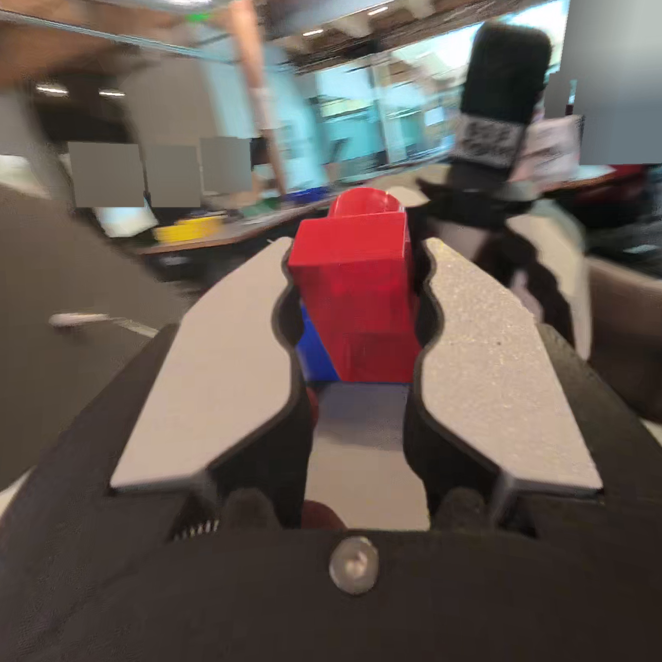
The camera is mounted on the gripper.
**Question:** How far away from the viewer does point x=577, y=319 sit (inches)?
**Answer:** The camera is 5.6 inches from point x=577, y=319.

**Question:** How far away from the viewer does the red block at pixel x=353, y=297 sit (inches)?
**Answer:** The camera is 4.7 inches from the red block at pixel x=353, y=297.

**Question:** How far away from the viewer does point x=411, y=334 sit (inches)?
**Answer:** The camera is 5.2 inches from point x=411, y=334.

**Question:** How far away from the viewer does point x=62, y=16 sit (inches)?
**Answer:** The camera is 174.1 inches from point x=62, y=16.

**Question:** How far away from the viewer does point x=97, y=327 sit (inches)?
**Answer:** The camera is 13.2 inches from point x=97, y=327.

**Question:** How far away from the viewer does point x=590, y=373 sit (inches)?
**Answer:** The camera is 3.1 inches from point x=590, y=373.

